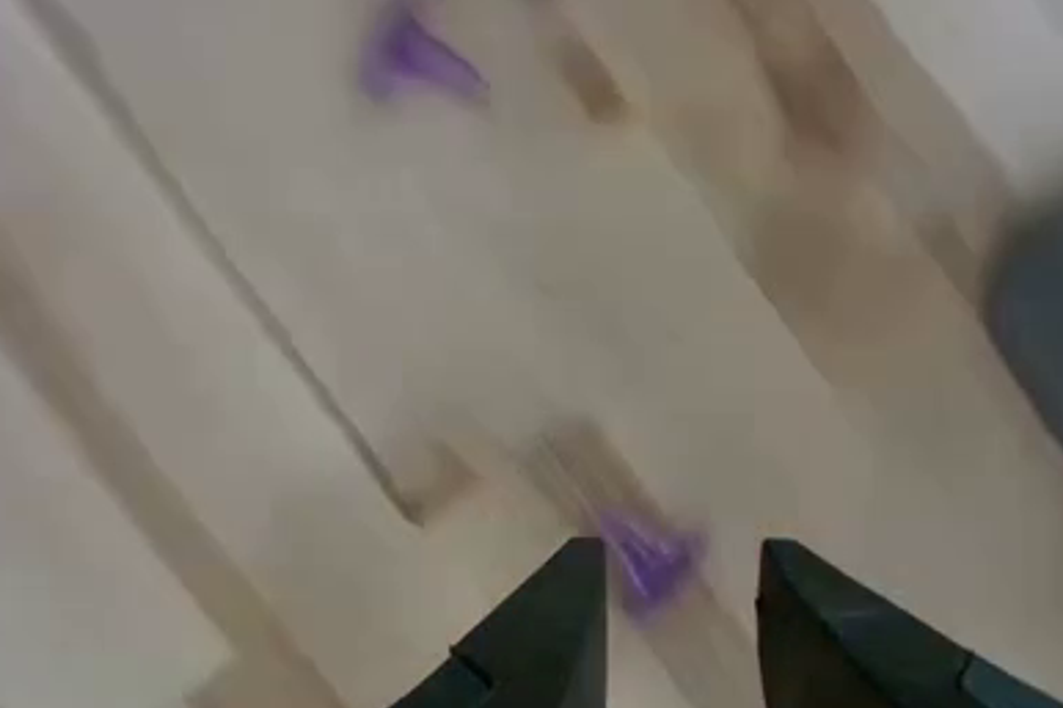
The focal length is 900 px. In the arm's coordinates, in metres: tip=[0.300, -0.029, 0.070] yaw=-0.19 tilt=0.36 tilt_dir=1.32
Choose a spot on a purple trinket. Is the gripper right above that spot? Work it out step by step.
Purple trinket: pixel (648, 560)
Where the gripper would land: (659, 528)
Offset right in the image ≈ -0.002 m
Offset up in the image ≈ -0.006 m
Image right, in the arm's axes = (cos(yaw), sin(yaw)) = (cos(-0.19), sin(-0.19)) = (0.982, -0.189)
Image up, in the arm's axes = (-sin(yaw), cos(yaw)) = (0.189, 0.982)
Move = offset right × image right + offset up × image up = -0.002 × (0.982, -0.189) + (-0.006) × (0.189, 0.982) = (-0.003, -0.006) m
Goal = tip + move = (0.300, -0.029) + (-0.003, -0.006) = (0.297, -0.035) m
Distance to move = √((-0.003)² + (-0.006)²) = 0.007 m
Lined up (within 0.02 m)? 0.007 < 0.02, so yes
